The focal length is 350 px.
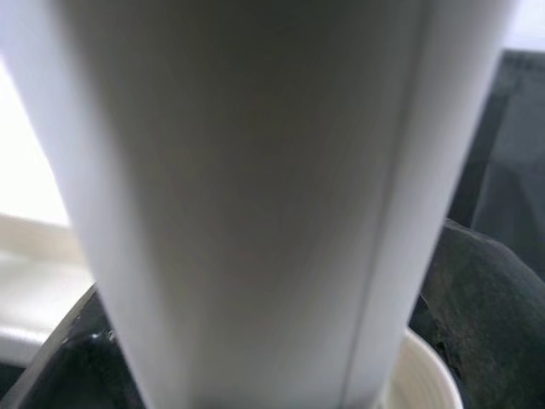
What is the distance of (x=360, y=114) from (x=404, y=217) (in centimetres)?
2.0

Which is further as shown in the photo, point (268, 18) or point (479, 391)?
point (479, 391)

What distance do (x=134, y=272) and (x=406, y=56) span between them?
0.177 feet

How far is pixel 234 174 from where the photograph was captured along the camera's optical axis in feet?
0.157

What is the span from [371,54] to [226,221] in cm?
3.0

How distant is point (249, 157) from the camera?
0.047 meters

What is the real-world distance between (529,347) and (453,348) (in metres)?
0.014

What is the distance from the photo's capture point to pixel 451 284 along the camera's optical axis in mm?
66

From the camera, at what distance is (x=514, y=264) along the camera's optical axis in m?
0.062

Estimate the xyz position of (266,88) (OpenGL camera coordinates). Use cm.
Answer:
(-0.1, 1.4, -4.3)

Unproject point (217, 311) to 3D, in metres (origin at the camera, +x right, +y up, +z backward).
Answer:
(-0.009, -0.019, -0.058)

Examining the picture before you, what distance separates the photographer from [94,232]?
61 mm

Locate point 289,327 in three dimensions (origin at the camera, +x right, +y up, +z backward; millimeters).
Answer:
(3, -22, -59)

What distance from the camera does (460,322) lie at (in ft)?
0.212

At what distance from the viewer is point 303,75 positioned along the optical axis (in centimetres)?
4.3

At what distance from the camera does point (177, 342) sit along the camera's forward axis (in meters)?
0.061

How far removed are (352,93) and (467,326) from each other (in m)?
0.049

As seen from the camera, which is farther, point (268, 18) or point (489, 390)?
point (489, 390)

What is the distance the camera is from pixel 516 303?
0.188 ft

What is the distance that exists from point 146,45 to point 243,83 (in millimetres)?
13
